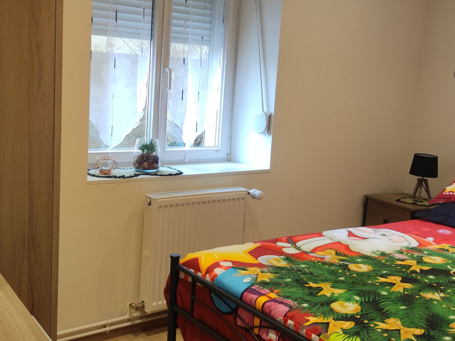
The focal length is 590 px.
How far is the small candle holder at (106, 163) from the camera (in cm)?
302.1
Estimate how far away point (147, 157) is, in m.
3.091
